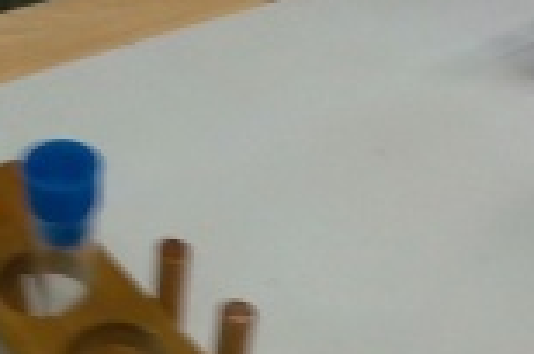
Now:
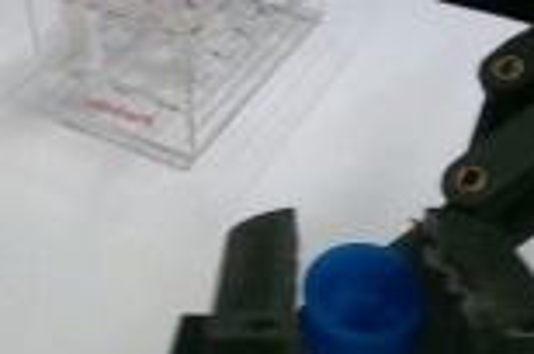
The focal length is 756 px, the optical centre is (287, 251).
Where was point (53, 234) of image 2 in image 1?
out of view
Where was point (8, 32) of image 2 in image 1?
[503, 13]
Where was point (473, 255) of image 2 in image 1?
on the gripper
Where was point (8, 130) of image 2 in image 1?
[507, 80]
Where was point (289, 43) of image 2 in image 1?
out of view
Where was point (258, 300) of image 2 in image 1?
on the gripper
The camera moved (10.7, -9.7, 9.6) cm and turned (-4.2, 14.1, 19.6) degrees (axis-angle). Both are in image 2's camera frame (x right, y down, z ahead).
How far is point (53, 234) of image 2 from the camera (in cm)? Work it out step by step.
In image 1: out of view, so can't triangulate
Depth ≈ 31.4 cm
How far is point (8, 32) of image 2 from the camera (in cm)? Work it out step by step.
In image 1: (503, 13)
Lens distortion: small
Without the rotation = (503, 13) rotated by (4.2, -14.1, -19.6) degrees = (217, -70)
Shift in x = 217 − 8 = 209 px
Pixels from centre = 217 − 287 = -70 px
Depth = (focal length × move right − pixels from centre × move ahead) ÷ shift = (756 × 10.7 − (-70) × 9.6) ÷ 209 = (8089.2 − (-672)) ÷ 209 = 8761.2 ÷ 209 = 41.9 cm
